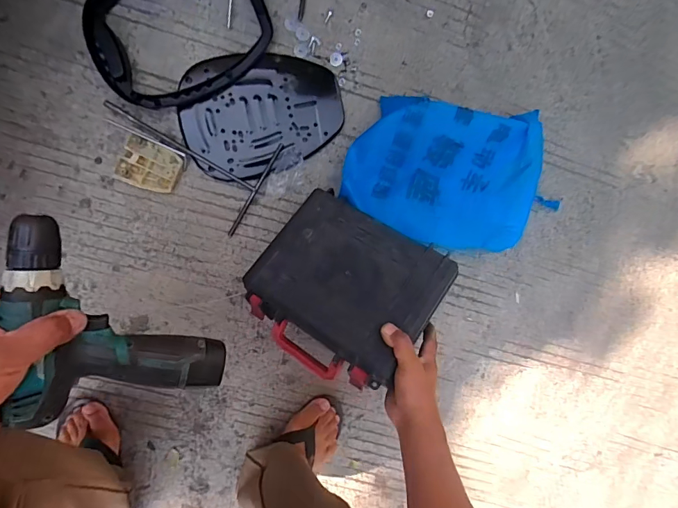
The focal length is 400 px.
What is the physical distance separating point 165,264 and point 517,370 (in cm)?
76.2

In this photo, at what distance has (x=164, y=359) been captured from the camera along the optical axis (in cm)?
39.4

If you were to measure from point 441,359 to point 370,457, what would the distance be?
25.6 centimetres

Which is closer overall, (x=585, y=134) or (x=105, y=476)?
(x=105, y=476)

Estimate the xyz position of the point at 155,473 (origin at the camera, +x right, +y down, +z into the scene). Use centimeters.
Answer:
(-35.9, 42.9, 77.0)

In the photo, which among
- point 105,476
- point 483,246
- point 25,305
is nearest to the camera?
point 25,305

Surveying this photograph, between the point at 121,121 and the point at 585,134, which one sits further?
the point at 585,134

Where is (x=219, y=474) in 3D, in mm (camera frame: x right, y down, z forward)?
(-241, 441, 792)

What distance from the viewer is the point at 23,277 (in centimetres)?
33.8

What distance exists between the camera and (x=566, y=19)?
799 mm

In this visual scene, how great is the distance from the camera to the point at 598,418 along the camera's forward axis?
2.976ft

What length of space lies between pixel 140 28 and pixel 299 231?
0.462 m

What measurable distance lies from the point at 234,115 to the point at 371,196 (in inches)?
11.40

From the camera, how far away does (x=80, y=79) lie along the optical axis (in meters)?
0.684

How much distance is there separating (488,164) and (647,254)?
17.65 inches

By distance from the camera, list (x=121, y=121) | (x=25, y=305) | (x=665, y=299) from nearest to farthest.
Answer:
(x=25, y=305) < (x=121, y=121) < (x=665, y=299)

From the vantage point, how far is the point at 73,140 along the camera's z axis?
694mm

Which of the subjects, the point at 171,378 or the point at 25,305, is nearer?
the point at 25,305

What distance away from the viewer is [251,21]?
710mm

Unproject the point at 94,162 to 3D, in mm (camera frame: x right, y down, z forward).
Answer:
(-437, -162, 701)

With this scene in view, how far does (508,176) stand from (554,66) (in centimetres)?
26.2

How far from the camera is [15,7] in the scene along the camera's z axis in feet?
2.156

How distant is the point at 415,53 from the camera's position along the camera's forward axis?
769 mm
